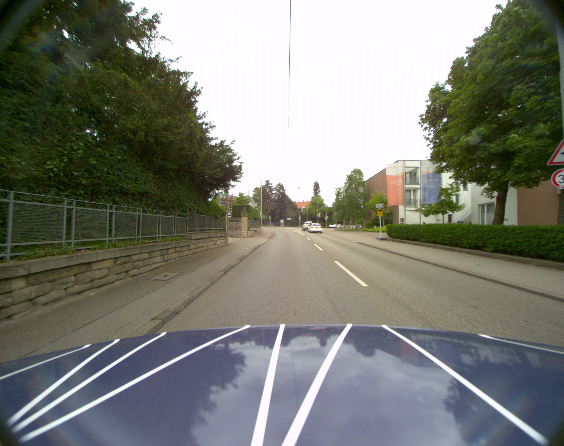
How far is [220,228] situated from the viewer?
12.0 m

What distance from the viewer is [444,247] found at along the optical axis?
11204 mm

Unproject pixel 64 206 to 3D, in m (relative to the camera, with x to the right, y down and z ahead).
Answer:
(-4.26, -0.36, 3.87)

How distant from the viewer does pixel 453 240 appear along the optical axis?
34.2 ft

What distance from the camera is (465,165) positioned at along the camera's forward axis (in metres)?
10.3

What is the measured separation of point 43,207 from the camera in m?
3.52

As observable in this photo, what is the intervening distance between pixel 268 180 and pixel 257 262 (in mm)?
70425

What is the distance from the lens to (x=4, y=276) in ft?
9.29

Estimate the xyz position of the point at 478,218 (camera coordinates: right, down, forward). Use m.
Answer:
(19.75, -0.65, 20.02)

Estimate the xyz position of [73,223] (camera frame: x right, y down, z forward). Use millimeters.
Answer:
(-4185, -31, 3959)

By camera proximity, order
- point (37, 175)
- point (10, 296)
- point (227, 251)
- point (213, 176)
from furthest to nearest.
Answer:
point (227, 251) → point (213, 176) → point (37, 175) → point (10, 296)

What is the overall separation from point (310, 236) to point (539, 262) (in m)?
16.3

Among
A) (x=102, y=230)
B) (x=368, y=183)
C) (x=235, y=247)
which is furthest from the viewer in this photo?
(x=368, y=183)

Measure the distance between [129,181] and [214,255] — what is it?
17.0 feet

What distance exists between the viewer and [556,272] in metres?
6.04

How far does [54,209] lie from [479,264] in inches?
497

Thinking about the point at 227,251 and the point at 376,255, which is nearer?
the point at 376,255

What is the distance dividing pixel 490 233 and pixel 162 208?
42.8ft

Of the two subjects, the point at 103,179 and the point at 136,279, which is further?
the point at 136,279

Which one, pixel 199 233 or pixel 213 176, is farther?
pixel 199 233

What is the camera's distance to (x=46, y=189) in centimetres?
351

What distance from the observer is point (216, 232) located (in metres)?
11.3

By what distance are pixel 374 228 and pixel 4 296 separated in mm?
32402
